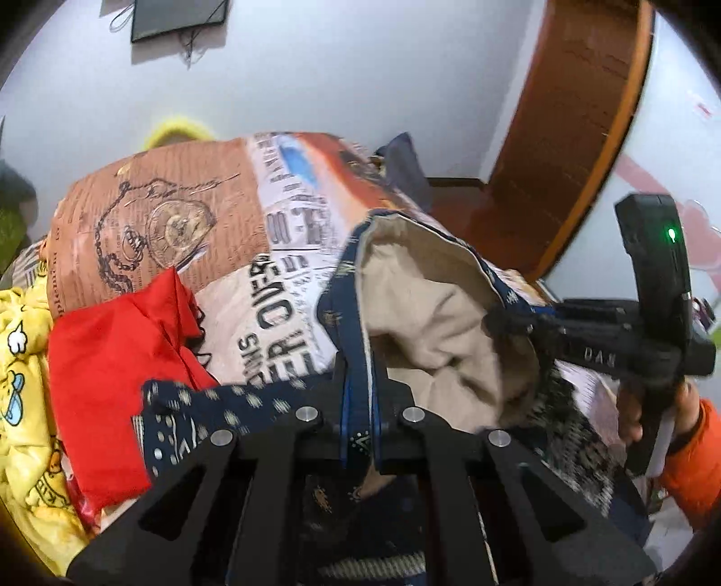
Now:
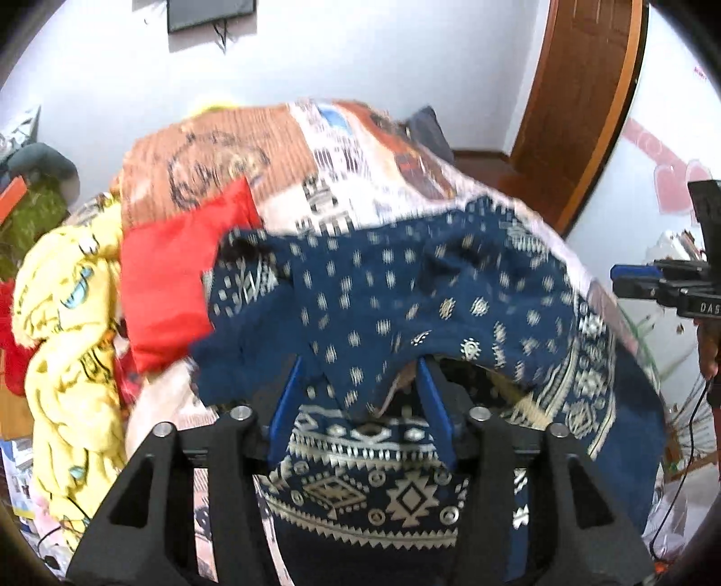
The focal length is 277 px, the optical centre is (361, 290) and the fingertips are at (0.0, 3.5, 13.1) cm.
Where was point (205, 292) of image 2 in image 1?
[138, 441]
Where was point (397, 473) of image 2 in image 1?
out of view
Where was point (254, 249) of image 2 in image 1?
[179, 412]
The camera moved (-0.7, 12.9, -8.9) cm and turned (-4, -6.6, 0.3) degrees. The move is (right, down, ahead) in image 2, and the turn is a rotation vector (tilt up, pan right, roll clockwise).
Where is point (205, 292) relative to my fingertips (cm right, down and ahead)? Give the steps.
Same point in image 1: (138, 441)
Lens distortion: too large to triangulate
Estimated depth ≈ 28.7 cm
Right of the camera ≈ -18.2 cm
Down from the camera ≈ 0.2 cm
Offset = (right, down, depth) - fingertips = (-18.2, 0.2, 28.7) - (0.0, 3.5, 13.1) = (-18.2, -3.3, 15.6) cm
Between the fingers? no
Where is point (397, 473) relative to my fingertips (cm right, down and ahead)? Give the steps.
Same point in image 1: out of view, so can't triangulate
Estimated depth ≈ 15.7 cm
Right of the camera ≈ 2.5 cm
Down from the camera ≈ 12.4 cm
Offset = (right, down, depth) - fingertips = (2.5, 12.4, 15.7) - (0.0, 3.5, 13.1) = (2.5, 8.9, 2.6) cm
Between the fingers? no
